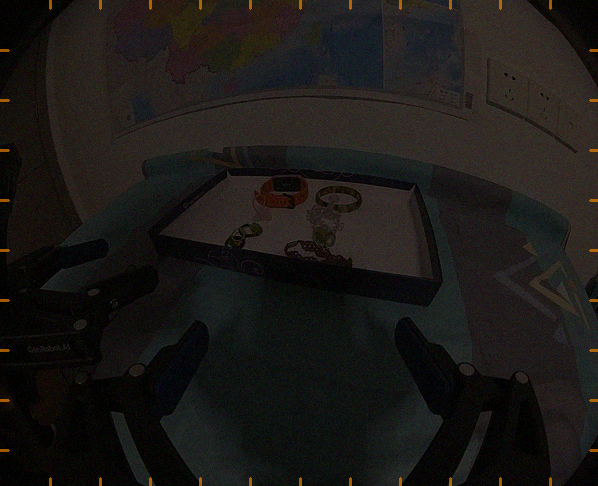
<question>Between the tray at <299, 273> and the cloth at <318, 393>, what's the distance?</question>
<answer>94 mm</answer>
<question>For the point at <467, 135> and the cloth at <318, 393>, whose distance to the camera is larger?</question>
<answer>The point at <467, 135></answer>
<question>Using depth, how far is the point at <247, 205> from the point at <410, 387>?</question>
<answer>281 mm</answer>
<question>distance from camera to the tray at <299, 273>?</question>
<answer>184 mm</answer>
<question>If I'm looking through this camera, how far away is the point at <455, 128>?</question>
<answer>264 mm</answer>
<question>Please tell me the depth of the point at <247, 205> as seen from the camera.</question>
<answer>303 mm</answer>
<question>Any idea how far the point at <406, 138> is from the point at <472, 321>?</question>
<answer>299 mm</answer>
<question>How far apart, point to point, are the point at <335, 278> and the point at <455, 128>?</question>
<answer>331 mm</answer>
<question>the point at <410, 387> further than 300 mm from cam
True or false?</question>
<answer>False</answer>
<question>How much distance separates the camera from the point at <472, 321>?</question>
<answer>150 mm</answer>
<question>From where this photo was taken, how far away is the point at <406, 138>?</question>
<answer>311 mm</answer>
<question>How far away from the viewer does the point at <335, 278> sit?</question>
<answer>177 mm</answer>
